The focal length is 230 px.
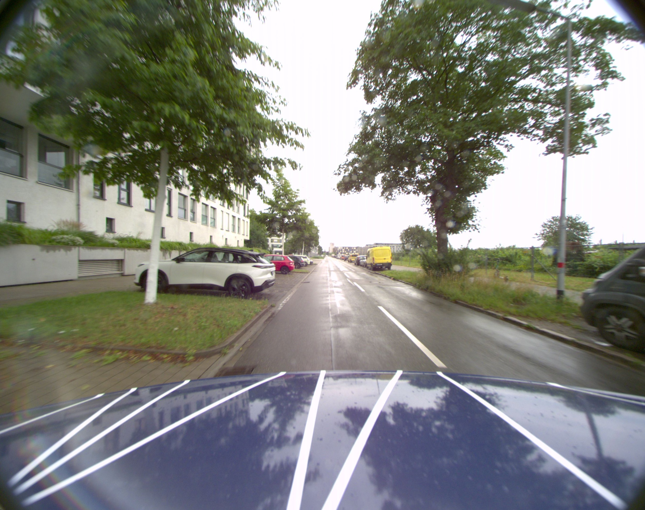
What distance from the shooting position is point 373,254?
23.5m

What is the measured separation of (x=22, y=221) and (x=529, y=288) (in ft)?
65.2

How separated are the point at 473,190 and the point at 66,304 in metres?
16.0

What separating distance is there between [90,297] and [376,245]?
21253 millimetres

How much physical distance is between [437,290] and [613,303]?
5.41 m

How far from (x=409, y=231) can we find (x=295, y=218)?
58014 millimetres

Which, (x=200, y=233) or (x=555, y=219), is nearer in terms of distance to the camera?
(x=200, y=233)

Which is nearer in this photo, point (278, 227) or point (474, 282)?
point (474, 282)

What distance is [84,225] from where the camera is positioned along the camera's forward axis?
12.1 meters

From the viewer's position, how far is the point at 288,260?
17.6 meters

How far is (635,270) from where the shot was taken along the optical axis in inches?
141

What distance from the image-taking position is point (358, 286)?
1115 cm

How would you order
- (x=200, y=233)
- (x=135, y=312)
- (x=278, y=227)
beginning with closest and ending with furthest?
(x=135, y=312) → (x=278, y=227) → (x=200, y=233)

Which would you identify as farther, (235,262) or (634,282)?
(235,262)

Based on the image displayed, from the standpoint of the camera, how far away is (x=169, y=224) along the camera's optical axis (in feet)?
60.8

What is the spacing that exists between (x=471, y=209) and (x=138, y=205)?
20154mm

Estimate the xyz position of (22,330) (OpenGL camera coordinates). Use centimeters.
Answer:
(-527, -127, -395)

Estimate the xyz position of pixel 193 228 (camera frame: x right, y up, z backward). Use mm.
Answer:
(-12616, 2828, -21912)

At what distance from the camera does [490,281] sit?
8.83 meters

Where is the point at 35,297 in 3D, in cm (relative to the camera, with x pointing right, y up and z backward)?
(-838, -116, -659)

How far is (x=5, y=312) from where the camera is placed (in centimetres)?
504

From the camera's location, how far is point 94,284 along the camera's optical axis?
30.6ft

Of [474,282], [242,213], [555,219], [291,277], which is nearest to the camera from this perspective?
[474,282]
